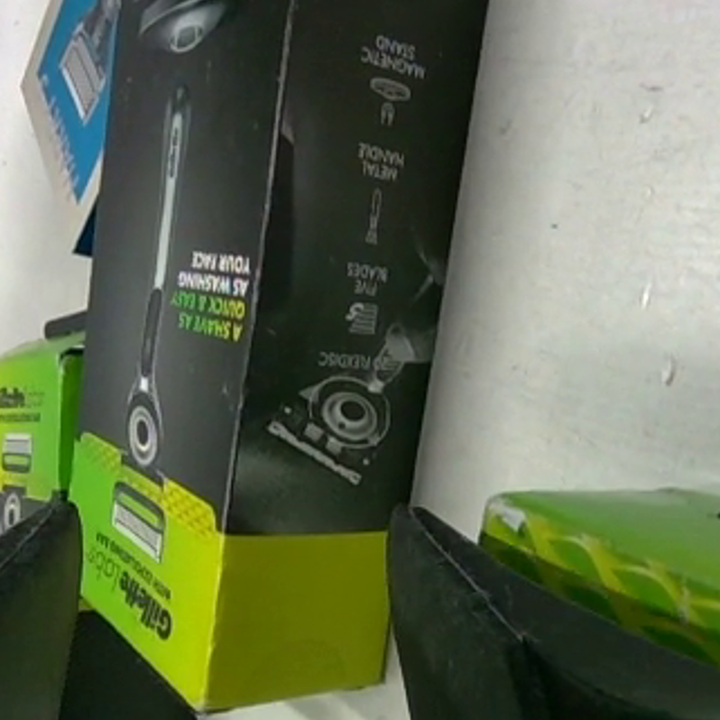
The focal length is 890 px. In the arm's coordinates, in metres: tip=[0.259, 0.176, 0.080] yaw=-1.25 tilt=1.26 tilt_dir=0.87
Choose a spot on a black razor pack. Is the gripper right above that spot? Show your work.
Black razor pack: at (263, 290)
Spot straight below the gripper: (530, 501)
Offset right in the picture ~ -0.027 m
Offset up in the picture ~ 0.045 m
Picture right, in the arm's axes = (cos(yaw), sin(yaw)) = (cos(-1.25), sin(-1.25)) = (0.315, -0.949)
Picture up, in the arm's axes = (-sin(yaw), cos(yaw)) = (0.949, 0.315)
Move = offset right * picture right + offset up * picture up = -0.027 * (0.315, -0.949) + 0.045 * (0.949, 0.315) = (0.034, 0.040) m
Target = tip + move = (0.259, 0.176) + (0.034, 0.040) = (0.293, 0.216) m
Distance to move = sqrt(0.034**2 + 0.040**2) = 0.052 m
Lined up (within 0.02 m)? 0.052 >= 0.02, so no
